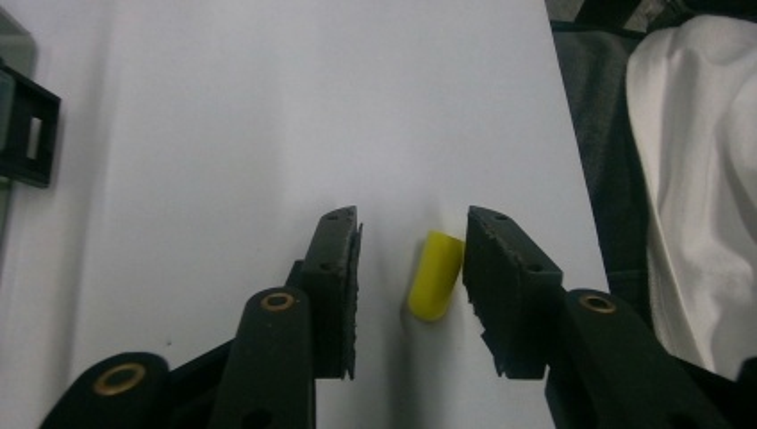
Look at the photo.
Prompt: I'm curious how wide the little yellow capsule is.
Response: 0.011 m

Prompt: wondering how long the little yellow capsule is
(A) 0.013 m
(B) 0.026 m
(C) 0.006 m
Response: (B) 0.026 m

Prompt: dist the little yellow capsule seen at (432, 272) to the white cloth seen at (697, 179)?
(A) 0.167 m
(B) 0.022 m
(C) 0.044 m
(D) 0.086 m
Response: (A) 0.167 m

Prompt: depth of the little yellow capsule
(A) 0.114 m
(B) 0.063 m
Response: (A) 0.114 m

